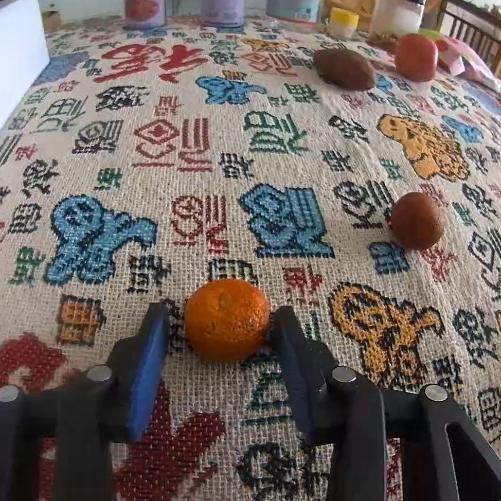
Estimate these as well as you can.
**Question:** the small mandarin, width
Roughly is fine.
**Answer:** Looks like 31 mm.

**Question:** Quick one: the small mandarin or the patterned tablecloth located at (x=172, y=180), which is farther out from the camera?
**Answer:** I'd go with the patterned tablecloth.

